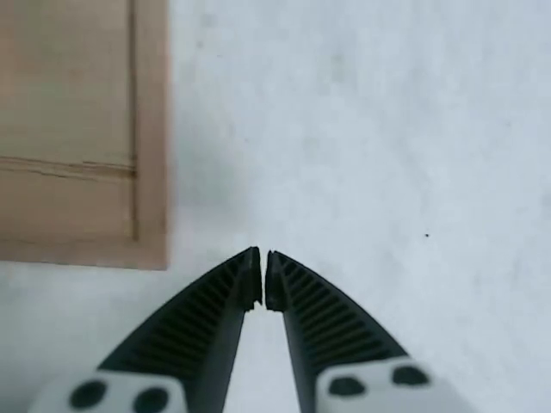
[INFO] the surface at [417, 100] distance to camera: 0.139 m.
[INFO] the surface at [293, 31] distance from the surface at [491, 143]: 0.082 m.
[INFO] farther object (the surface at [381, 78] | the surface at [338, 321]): The surface at [381, 78].
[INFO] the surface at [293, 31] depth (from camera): 0.132 m.
